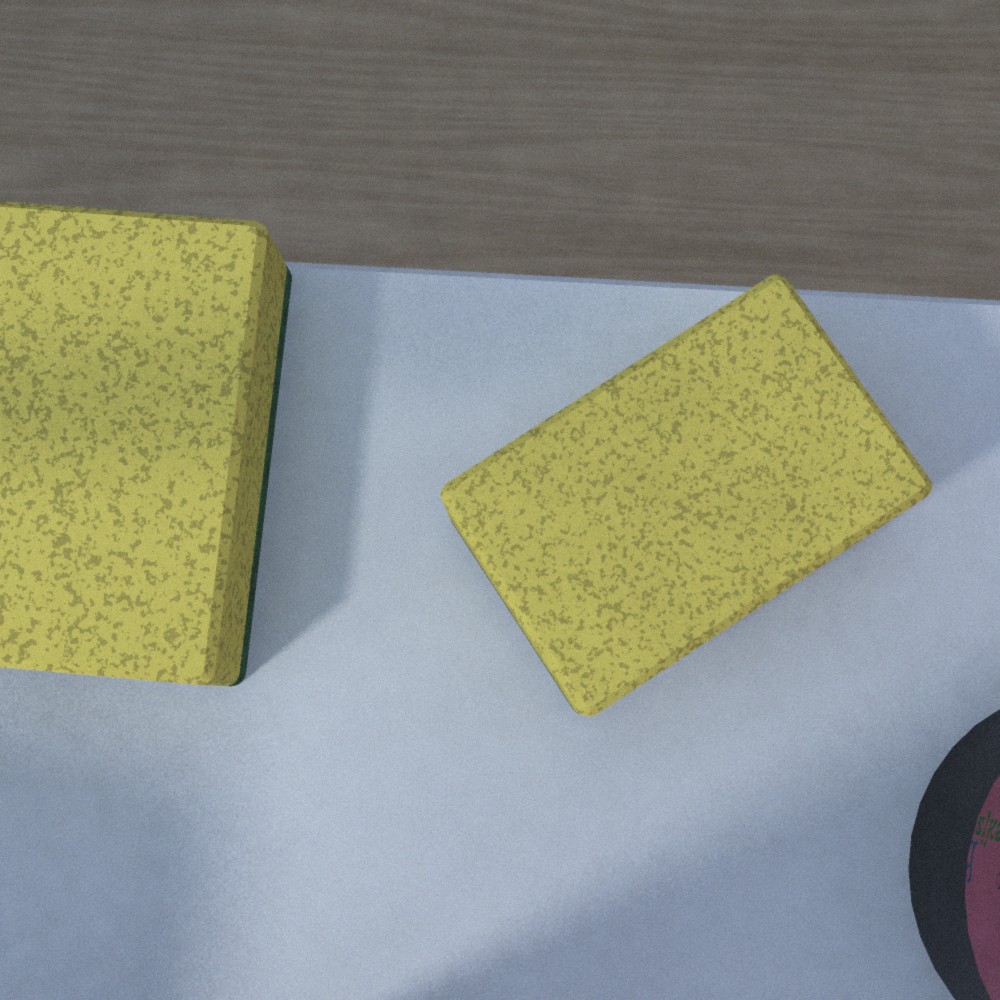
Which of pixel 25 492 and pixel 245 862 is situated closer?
pixel 25 492

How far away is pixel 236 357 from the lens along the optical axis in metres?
0.290

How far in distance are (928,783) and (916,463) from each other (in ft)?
0.259

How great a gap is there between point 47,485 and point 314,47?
0.847m

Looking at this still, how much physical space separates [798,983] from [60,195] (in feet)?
3.012

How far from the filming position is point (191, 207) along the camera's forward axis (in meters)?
1.032

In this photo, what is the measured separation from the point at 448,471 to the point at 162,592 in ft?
0.249

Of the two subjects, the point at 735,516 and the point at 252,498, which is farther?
the point at 252,498

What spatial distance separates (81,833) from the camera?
0.308m

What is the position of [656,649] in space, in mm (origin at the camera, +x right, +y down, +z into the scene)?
(33, 32, 276)

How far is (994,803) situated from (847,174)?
845 millimetres

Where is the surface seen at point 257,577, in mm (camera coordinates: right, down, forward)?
(-59, 19, 316)

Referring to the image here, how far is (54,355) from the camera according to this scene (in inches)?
11.44

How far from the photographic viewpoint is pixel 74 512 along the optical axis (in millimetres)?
285

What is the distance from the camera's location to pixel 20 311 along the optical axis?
0.959ft

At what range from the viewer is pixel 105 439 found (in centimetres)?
28.7

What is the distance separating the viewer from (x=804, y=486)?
0.919 ft

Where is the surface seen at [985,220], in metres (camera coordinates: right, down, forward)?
(0.379, -0.218, 1.015)

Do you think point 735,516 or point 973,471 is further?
point 973,471

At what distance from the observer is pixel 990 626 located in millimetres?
310

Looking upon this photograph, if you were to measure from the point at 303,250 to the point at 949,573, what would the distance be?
788 mm
